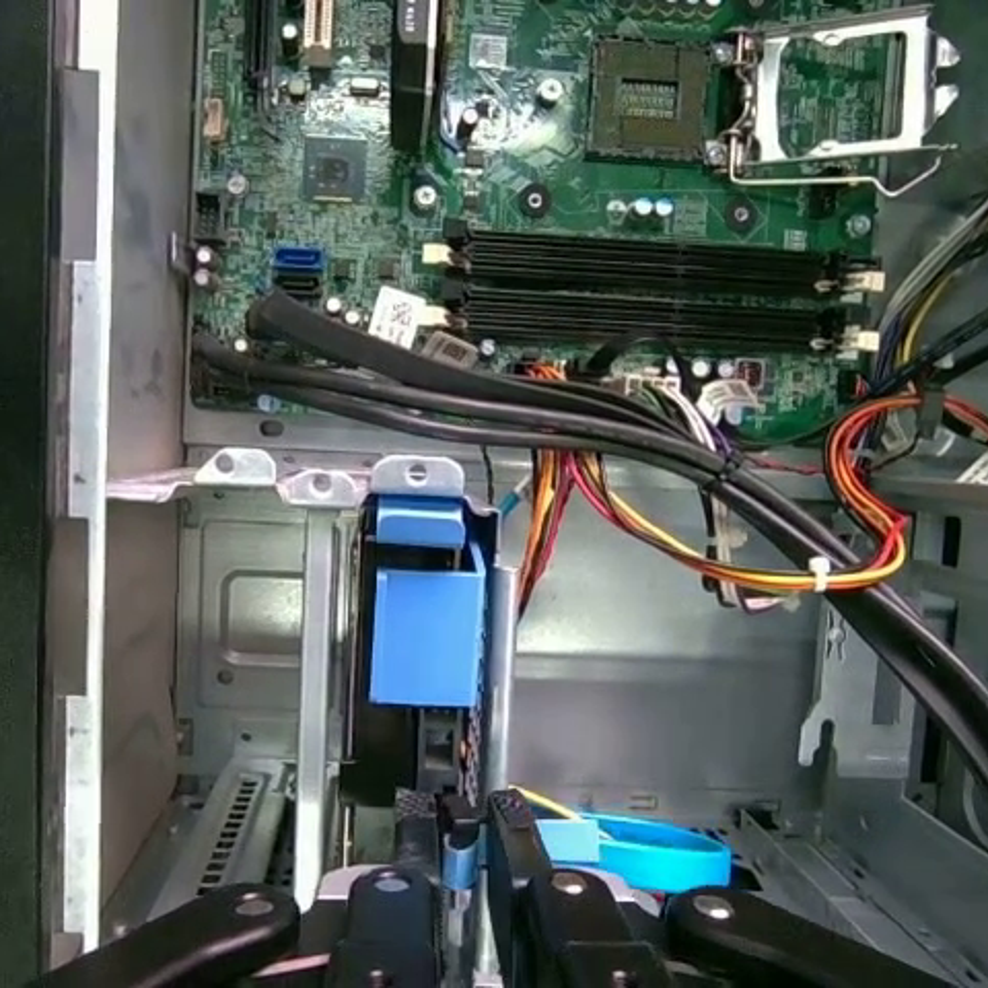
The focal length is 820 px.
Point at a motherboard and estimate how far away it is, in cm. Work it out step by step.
Location: (476, 180)
Endpoints: (193, 190), (874, 221)
Size in the image = √((874 − 193)² + (221 − 190)²) = 682 px
True size ≈ 24.2 cm
Depth = focal length × true size / size in the image = 820 × 24.2 / 682 = 29.1 cm
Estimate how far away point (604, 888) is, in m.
0.11
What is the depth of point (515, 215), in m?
0.29
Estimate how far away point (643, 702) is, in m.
0.32
